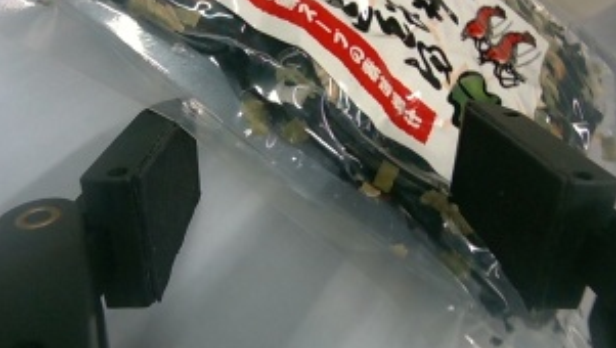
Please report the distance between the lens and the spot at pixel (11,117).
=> 9.0 cm
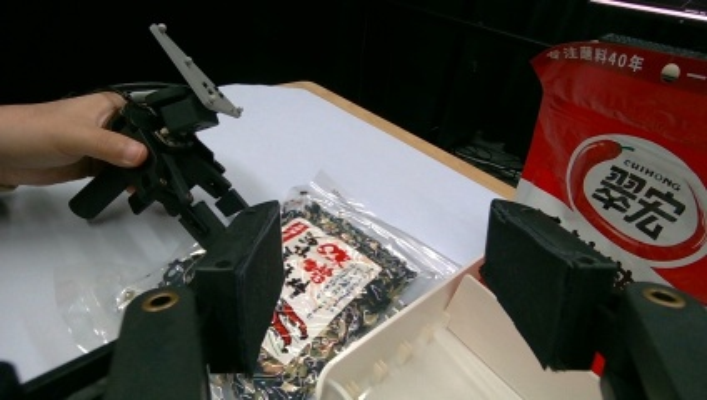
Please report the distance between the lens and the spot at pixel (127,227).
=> 33.9 cm
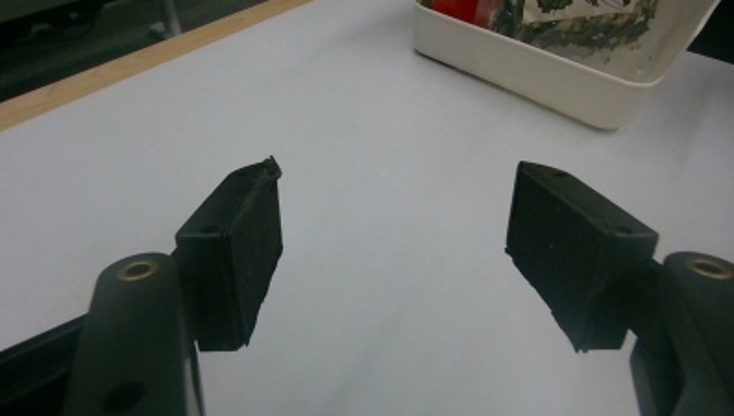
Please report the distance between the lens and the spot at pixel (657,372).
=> 6.6 cm
